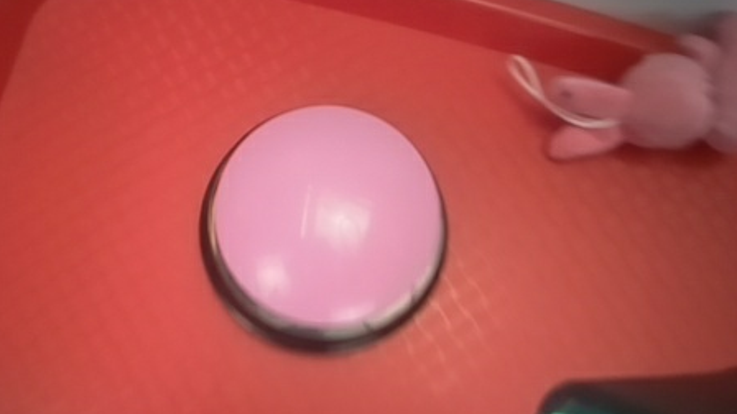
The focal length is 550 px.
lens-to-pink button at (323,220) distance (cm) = 17
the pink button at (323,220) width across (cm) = 7
